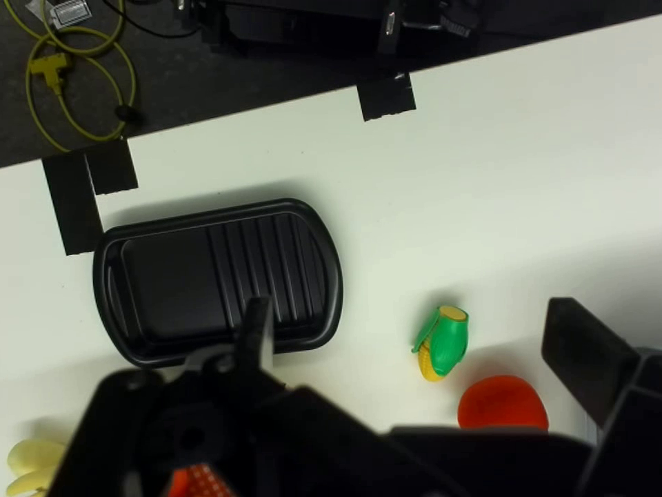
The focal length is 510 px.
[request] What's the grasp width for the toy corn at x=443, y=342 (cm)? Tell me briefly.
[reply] The toy corn at x=443, y=342 has a width of 4.6 cm.
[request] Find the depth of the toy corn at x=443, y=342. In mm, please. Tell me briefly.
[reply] The toy corn at x=443, y=342 sits 471 mm from the camera.
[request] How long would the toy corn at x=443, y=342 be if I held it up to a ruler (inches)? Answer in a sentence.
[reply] In the real world, the longest dimension of the toy corn at x=443, y=342 is about 2.8 in.
